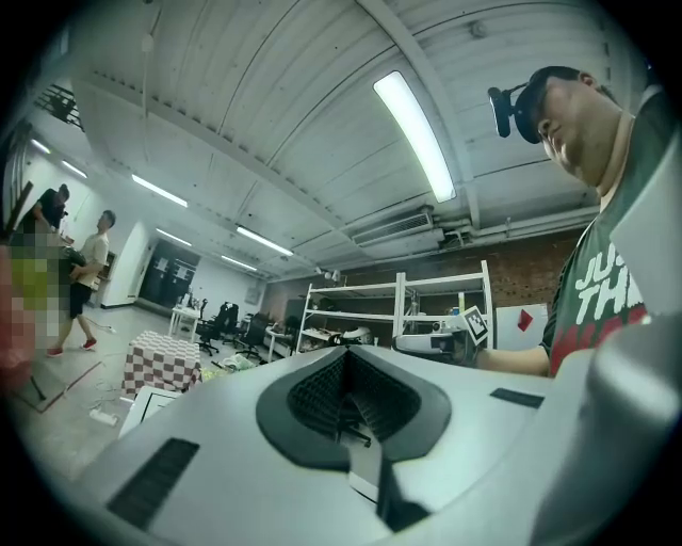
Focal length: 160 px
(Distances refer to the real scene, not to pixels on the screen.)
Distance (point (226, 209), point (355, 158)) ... 2.72 metres
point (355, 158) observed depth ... 1.56 metres
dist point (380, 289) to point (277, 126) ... 2.42 metres
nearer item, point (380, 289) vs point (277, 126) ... point (277, 126)
